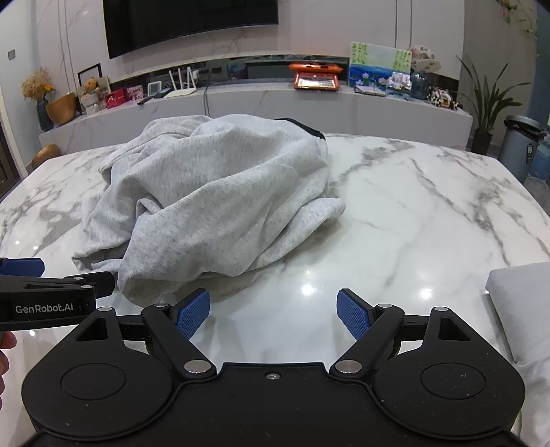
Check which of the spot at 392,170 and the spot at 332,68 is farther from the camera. spot at 332,68
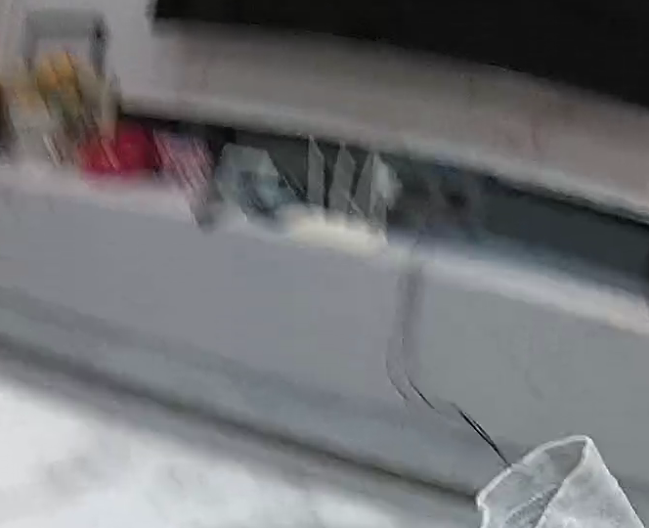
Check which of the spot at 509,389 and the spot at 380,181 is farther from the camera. spot at 380,181
